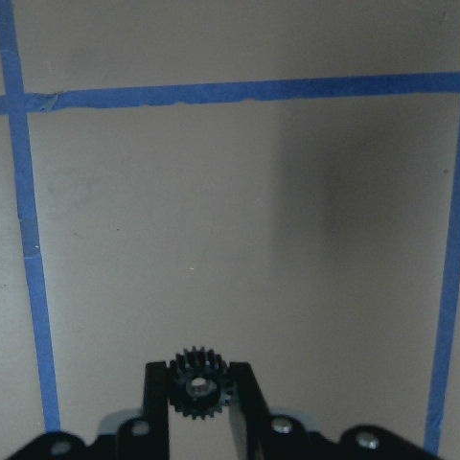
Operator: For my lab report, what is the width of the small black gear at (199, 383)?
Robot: 1.9 cm
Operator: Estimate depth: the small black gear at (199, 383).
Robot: 13.9 cm
